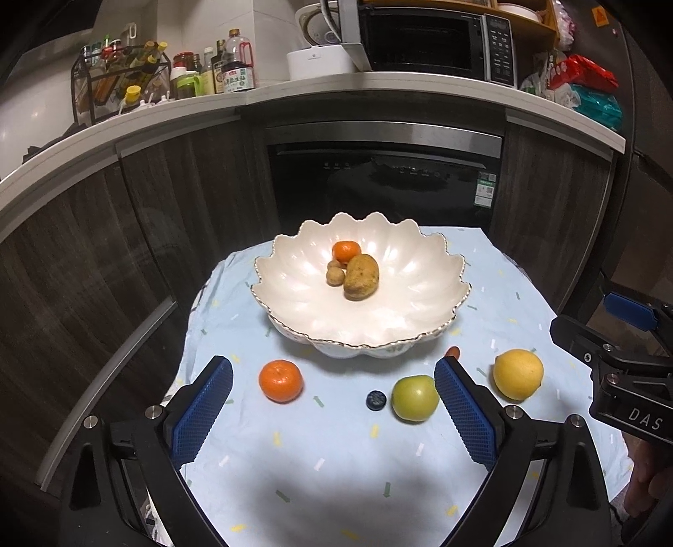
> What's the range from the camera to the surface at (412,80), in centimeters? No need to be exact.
Roughly 38 cm.
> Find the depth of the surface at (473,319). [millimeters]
The depth is 322 mm.
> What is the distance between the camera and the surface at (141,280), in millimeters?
Roughly 407 mm.
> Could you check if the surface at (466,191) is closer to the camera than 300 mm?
Nope.
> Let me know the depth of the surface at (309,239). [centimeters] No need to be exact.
Somewhere near 42 cm.
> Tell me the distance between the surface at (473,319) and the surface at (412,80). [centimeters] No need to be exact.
Best guess: 46 cm.
